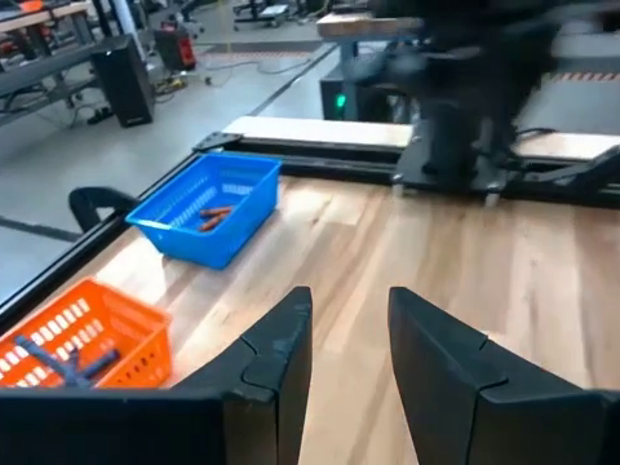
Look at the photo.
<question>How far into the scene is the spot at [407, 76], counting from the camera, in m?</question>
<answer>Around 0.286 m.</answer>
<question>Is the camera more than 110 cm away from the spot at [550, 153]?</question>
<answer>no</answer>
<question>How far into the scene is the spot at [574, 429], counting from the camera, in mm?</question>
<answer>It's 40 mm away.</answer>
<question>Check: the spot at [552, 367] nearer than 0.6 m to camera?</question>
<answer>yes</answer>
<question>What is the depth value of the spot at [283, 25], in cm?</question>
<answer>Maybe 521.6 cm.</answer>
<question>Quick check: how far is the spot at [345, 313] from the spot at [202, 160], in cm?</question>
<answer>It comes to 28.3 cm.</answer>
